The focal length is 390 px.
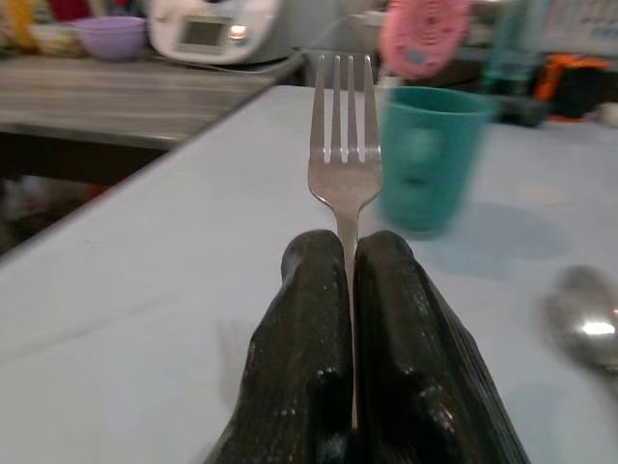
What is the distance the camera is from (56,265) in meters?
0.250

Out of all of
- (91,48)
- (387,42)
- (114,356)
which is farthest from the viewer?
(91,48)

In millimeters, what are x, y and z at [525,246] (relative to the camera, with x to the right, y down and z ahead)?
(159, 14, 288)

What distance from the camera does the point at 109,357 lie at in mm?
190

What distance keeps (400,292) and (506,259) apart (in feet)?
0.778

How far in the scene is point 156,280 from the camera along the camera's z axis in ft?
0.788

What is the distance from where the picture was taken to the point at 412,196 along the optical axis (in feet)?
0.820

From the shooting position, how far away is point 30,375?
0.180m

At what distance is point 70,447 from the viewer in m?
0.153

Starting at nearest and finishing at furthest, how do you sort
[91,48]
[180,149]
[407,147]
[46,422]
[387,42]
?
[46,422] < [407,147] < [180,149] < [387,42] < [91,48]

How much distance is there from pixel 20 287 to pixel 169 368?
0.117 meters

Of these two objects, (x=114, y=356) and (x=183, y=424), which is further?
(x=114, y=356)

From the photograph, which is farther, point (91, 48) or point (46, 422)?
point (91, 48)

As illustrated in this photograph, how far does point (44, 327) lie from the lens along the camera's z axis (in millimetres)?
205

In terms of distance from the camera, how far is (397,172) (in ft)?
0.806

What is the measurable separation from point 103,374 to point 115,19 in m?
0.969

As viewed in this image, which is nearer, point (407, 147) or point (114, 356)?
point (114, 356)

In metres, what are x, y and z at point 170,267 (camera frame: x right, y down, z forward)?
(-0.089, 0.026, 0.252)

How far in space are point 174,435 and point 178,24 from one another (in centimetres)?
87.5

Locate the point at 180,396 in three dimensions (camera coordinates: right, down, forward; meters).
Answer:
(-0.057, 0.075, 0.174)

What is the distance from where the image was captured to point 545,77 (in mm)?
599

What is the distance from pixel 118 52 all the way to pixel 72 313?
2.685 ft

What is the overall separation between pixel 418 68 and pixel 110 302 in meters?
0.567
